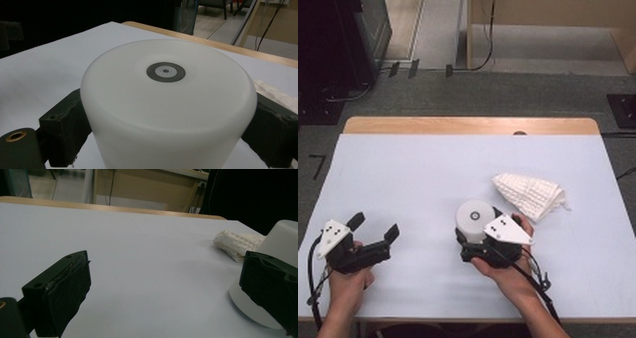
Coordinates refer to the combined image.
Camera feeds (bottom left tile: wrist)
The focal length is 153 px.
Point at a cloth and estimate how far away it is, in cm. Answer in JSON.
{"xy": [236, 241], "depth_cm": 32.1}
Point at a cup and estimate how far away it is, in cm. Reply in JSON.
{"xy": [277, 249], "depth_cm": 18.3}
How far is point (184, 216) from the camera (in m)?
0.56
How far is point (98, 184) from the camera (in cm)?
147.5
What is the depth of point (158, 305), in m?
0.20
